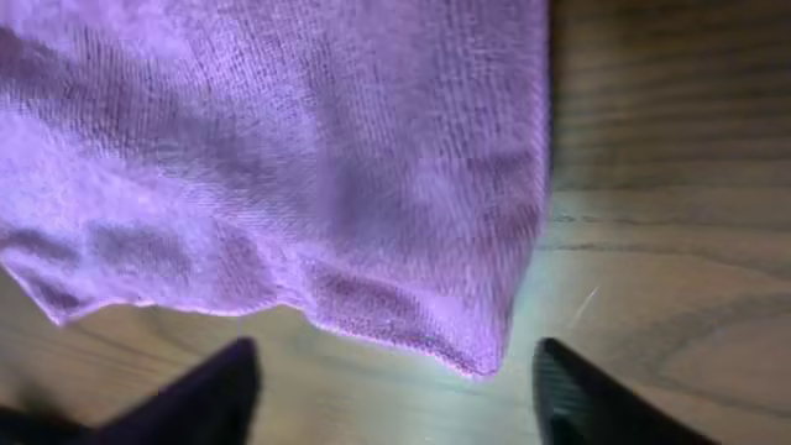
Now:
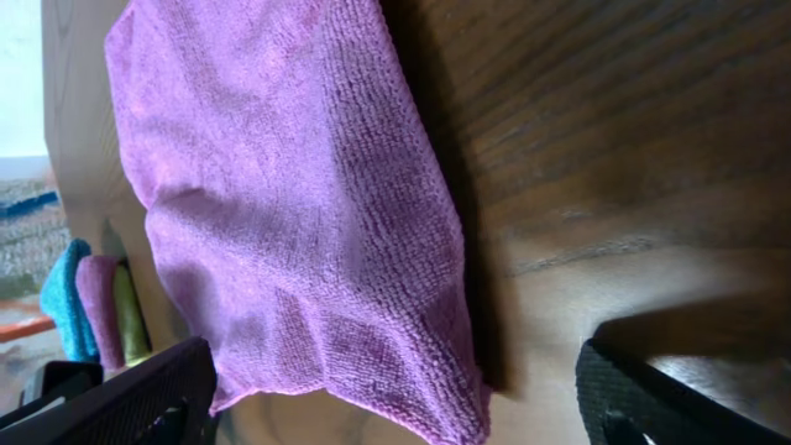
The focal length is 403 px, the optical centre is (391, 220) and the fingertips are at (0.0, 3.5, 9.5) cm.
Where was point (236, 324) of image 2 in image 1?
[109, 233]
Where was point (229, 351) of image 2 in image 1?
[116, 271]
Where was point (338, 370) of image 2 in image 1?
[342, 310]
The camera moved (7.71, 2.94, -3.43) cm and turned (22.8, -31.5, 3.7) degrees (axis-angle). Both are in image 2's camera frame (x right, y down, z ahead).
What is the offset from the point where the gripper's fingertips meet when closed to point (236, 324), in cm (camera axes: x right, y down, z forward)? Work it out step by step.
Match in image 1: (109, 233)
Lens distortion: small
With the camera's turn undone = (109, 233) rotated by (-22.8, 31.5, -3.7) degrees = (363, 400)
Parallax in x = 363 - 236 = 127 px
Pixels from centre = 363 - 391 = -28 px
Depth = (focal length * move right - pixels from centre * move ahead) / parallax = (403 * 7.71 - (-28) * (-3.43)) / 127 = (3107.13 - 96.04) / 127 = 3011.09 / 127 = 23.7 cm
Right of the camera = (x - centre x) * depth / focal length = (236 - 391) * 23.7 / 403 = -9.1 cm
Down from the camera = (y - centre y) * depth / focal length = (324 - 220) * 23.7 / 403 = 6.1 cm
Offset = (right, down, depth) - fingertips = (-9.1, 6.1, 23.7) - (0.0, 3.5, 9.5) = (-9.1, 2.6, 14.2) cm
Between the fingers? no
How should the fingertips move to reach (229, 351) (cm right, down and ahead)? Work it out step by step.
Match in image 1: (116, 271)
Lens distortion: small
With the camera's turn undone = (116, 271) rotated by (-22.8, 31.5, -3.7) degrees = (366, 439)
Parallax in x = 366 - 229 = 137 px
Pixels from centre = 366 - 391 = -25 px
Depth = (focal length * move right - pixels from centre * move ahead) / parallax = (403 * 7.71 - (-25) * (-3.43)) / 137 = (3107.13 - 85.75) / 137 = 3021.38 / 137 = 22.1 cm
Right of the camera: about -9.0 cm
Down from the camera: about 7.2 cm
Offset = (right, down, depth) - fingertips = (-9.0, 7.2, 22.1) - (0.0, 3.5, 9.5) = (-9.0, 3.7, 12.6) cm
Between the fingers? no
